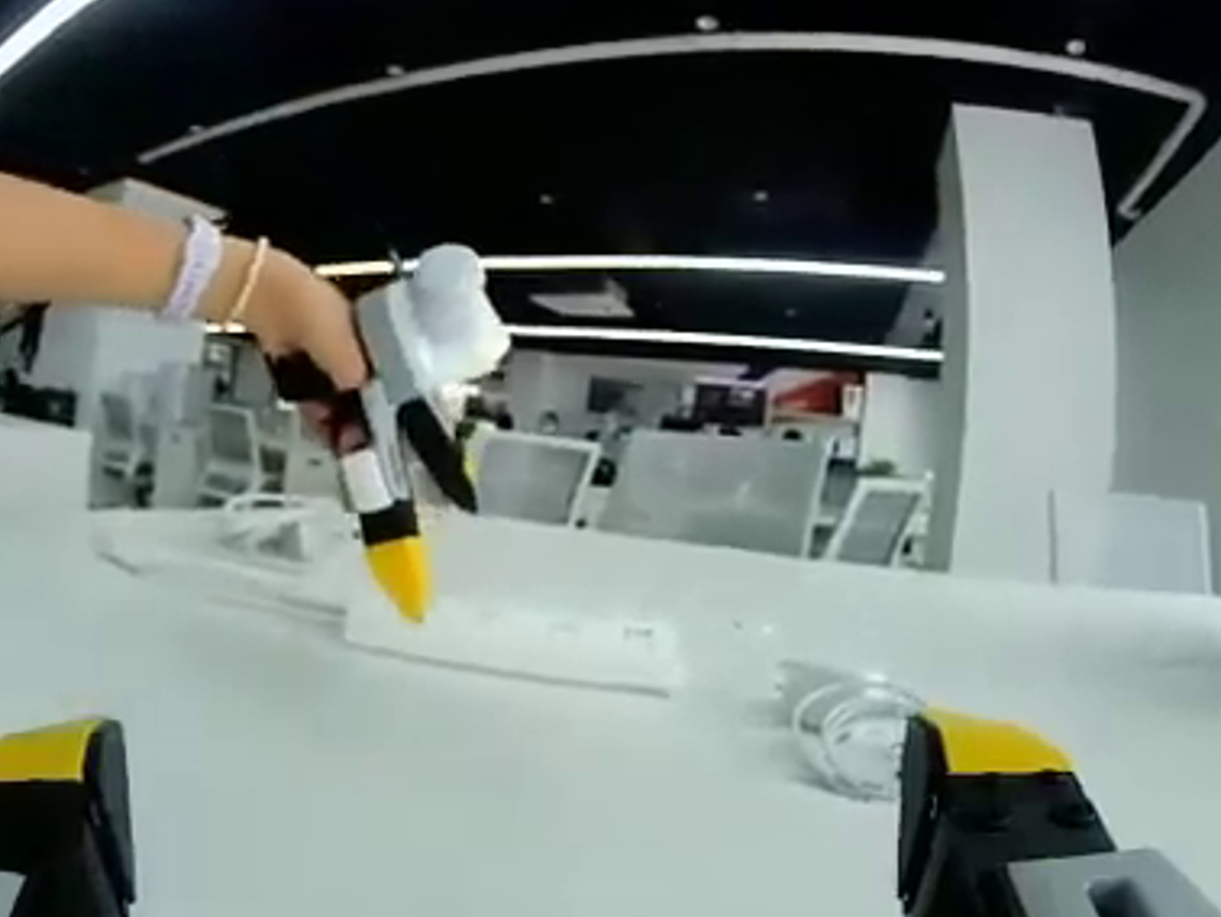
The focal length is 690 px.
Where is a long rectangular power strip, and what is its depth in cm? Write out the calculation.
Pixel: (492, 637)
Edges: (348, 620), (678, 661)
Apparent size = √((678 − 348)² + (661 − 620)²) = 333 px
Actual size ≈ 20.7 cm
Distance = focal length × actual size / apparent size = 690 × 20.7 / 333 = 42.9 cm
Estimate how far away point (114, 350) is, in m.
4.299
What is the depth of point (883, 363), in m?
4.663
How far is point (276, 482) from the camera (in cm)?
346.2
